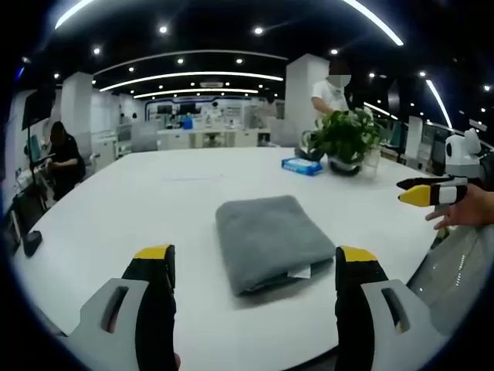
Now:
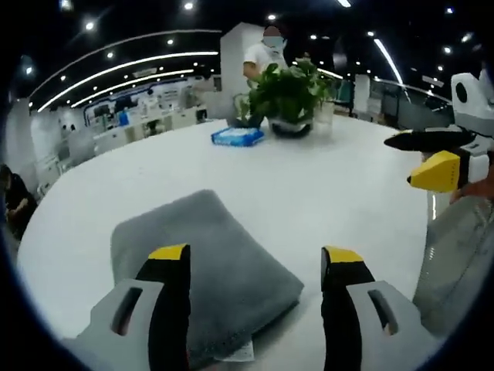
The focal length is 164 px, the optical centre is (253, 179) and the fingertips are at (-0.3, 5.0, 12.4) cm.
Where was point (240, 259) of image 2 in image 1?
[308, 231]
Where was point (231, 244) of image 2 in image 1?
[304, 224]
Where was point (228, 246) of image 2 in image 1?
[302, 225]
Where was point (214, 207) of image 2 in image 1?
[295, 205]
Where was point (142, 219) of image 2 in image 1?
[248, 202]
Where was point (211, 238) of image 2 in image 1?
[292, 219]
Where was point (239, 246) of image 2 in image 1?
[308, 226]
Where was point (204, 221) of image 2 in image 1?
[289, 210]
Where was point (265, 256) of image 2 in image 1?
[320, 233]
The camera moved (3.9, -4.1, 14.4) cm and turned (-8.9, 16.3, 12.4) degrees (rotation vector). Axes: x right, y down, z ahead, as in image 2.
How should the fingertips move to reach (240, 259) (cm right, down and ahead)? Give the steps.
Match in image 1: (308, 231)
Lens distortion: small
With the camera's turn undone = (308, 231) rotated by (8.9, -16.3, -12.4) degrees = (265, 195)
Parallax in y = 195 - 259 = -64 px
Pixels from centre = 195 - 179 = 16 px
Depth = (focal length * move down - pixels from centre * move ahead) / parallax = (164 * (-4.1) - 16 * 14.4) / (-64) = (-672.4 - 230.4) / (-64) = -902.8 / (-64) = 14.1 cm
Right of the camera ≈ -1.2 cm
Down from the camera ≈ 7.4 cm
Offset = (right, down, depth) - fingertips = (-1.2, 7.4, 14.1) - (-0.3, 5.0, 12.4) = (-0.9, 2.4, 1.7) cm
Would closing now pinch that exact spot? no
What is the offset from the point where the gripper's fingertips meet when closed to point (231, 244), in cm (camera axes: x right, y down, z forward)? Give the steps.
Match in image 1: (304, 224)
Lens distortion: small
With the camera's turn undone = (304, 224) rotated by (8.9, -16.3, -12.4) degrees = (260, 190)
Parallax in y = 190 - 244 = -54 px
Pixels from centre = 190 - 179 = 11 px
Depth = (focal length * move down - pixels from centre * move ahead) / parallax = (164 * (-4.1) - 11 * 14.4) / (-54) = (-672.4 - 158.4) / (-54) = -830.8 / (-54) = 15.4 cm
Right of the camera ≈ -2.2 cm
Down from the camera ≈ 6.5 cm
Offset = (right, down, depth) - fingertips = (-2.2, 6.5, 15.4) - (-0.3, 5.0, 12.4) = (-1.9, 1.5, 3.0) cm
Would closing now pinch that exact spot? no
